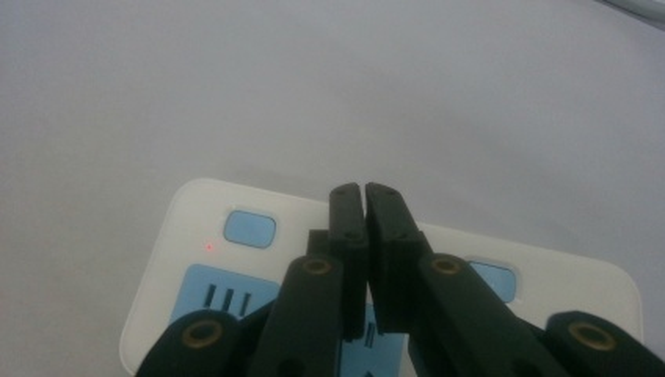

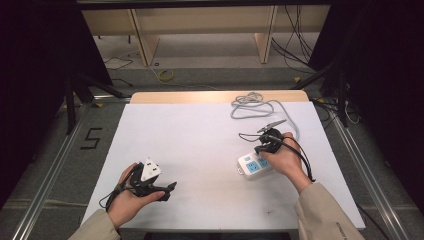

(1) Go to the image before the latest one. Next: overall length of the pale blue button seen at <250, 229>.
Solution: 18 mm
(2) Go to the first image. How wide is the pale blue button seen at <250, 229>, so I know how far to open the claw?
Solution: 11 mm
